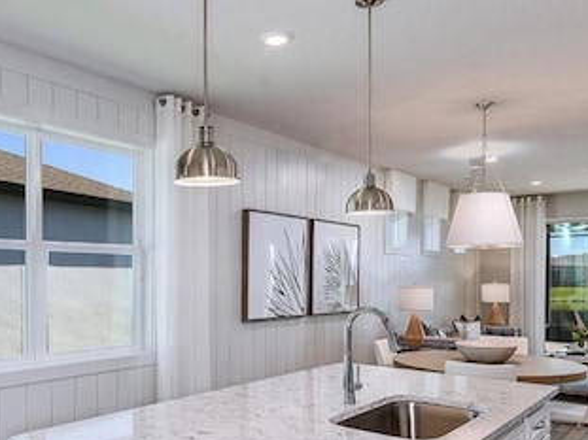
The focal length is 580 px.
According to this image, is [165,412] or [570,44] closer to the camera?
[165,412]

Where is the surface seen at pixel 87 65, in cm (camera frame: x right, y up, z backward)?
(-126, 94, -351)

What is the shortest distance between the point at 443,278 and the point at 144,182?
19.6ft

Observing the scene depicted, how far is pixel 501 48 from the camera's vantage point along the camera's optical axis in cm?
351

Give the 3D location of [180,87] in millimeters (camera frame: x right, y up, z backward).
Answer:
(-788, 891, -4012)

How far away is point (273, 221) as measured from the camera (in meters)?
5.09

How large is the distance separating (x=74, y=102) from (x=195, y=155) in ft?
6.04

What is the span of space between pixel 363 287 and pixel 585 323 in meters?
4.60

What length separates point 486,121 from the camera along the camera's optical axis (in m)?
5.08

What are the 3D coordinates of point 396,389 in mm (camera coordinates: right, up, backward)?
(424, -731, -2519)

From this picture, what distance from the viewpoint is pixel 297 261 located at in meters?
5.41

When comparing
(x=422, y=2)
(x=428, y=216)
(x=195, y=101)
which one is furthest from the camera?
(x=428, y=216)

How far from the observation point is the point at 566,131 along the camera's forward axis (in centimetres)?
550

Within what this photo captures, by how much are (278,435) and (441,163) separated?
217 inches

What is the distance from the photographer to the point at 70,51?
330 cm

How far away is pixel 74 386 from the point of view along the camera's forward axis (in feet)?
11.0

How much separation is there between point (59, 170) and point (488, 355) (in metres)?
3.01

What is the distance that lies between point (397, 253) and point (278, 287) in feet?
9.07

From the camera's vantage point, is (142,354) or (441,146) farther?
(441,146)

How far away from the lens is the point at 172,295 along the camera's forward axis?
12.6 feet

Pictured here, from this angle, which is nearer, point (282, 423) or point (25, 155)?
point (282, 423)

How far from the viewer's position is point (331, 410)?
6.99 ft

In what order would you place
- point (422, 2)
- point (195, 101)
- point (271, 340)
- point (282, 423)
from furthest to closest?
point (271, 340) → point (195, 101) → point (422, 2) → point (282, 423)
